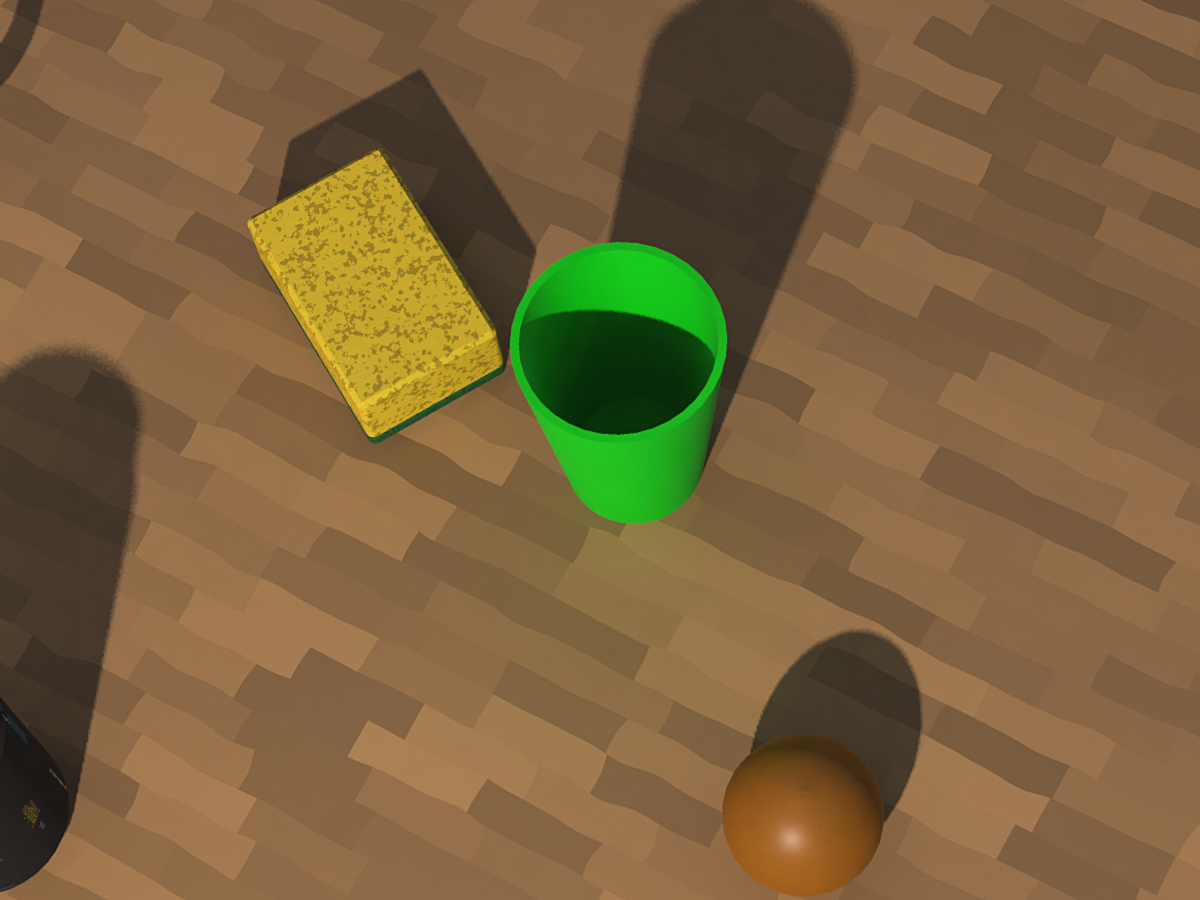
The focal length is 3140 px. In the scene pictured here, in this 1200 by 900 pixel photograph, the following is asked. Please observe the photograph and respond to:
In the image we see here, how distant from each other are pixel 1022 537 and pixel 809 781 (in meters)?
0.14

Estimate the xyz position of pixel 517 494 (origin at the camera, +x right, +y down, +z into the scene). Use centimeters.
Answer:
(-3.1, 1.7, 118.1)

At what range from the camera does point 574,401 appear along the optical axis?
3.825 feet

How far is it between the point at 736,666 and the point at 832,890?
99mm

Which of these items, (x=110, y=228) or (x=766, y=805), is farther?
(x=110, y=228)

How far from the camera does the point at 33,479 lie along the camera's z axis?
119.5cm

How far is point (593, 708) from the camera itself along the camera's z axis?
45.28 inches

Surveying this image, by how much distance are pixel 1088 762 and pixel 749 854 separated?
0.444ft

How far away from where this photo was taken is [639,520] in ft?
3.84

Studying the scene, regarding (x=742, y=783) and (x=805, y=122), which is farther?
(x=805, y=122)

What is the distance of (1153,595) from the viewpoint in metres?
1.15

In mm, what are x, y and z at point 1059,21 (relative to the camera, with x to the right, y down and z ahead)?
(181, -169, 1237)

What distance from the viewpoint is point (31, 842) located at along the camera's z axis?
1110mm

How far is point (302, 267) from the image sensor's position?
1176 mm

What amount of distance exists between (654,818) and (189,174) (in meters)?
0.32

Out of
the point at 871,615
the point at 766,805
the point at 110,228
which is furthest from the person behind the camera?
the point at 110,228

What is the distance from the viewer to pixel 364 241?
117.8cm
